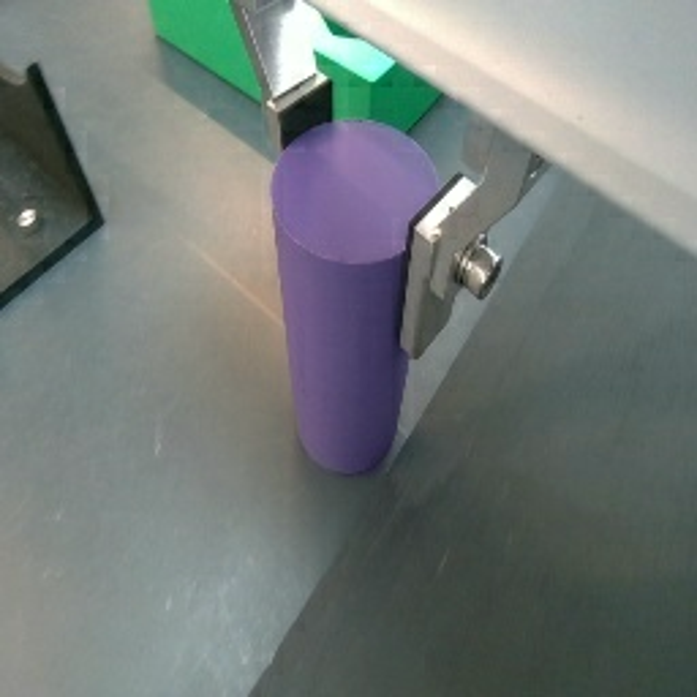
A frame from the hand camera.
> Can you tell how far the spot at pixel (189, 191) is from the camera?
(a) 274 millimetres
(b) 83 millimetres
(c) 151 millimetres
(a) 274 millimetres
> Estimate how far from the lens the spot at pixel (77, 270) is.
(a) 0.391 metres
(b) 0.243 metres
(b) 0.243 metres
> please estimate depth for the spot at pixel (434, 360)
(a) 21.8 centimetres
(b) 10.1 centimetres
(a) 21.8 centimetres
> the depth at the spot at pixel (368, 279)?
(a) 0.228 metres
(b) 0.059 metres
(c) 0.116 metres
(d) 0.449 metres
(c) 0.116 metres
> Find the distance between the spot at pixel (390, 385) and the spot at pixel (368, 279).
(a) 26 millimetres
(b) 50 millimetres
(b) 50 millimetres
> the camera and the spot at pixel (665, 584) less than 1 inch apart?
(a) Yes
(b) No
(b) No
